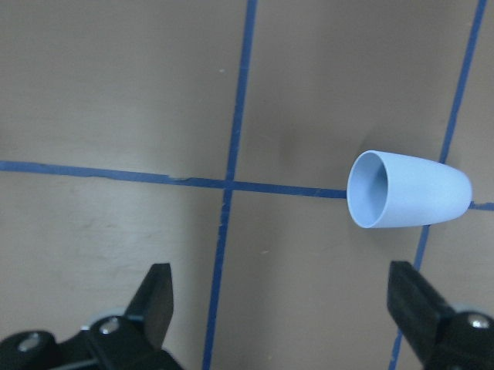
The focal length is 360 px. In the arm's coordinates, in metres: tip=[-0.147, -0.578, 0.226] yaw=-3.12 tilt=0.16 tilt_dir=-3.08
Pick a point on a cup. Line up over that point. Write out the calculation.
Cup: pixel (395, 190)
Where the gripper would land: (234, 177)
Error right in the image ≈ 0.141 m
Error up in the image ≈ -0.005 m
Image right, in the arm's axes = (cos(yaw), sin(yaw)) = (cos(-3.12), sin(-3.12)) = (-1.000, -0.022)
Image up, in the arm's axes = (-sin(yaw), cos(yaw)) = (0.022, -1.000)
Move = error right × image right + error up × image up = 0.141 × (-1.000, -0.022) + (-0.005) × (0.022, -1.000) = (-0.141, 0.002) m
Target = tip + move = (-0.147, -0.578) + (-0.141, 0.002) = (-0.288, -0.576) m
Length of the move = √((-0.141)² + 0.002²) = 0.141 m
Already lined up (within 0.02 m)? 0.141 ≥ 0.02, so no
